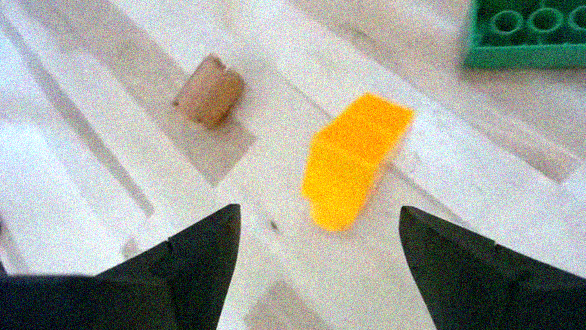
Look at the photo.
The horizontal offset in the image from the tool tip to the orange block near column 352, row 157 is 0.017 m right.
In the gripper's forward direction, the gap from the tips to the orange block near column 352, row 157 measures 0.034 m.
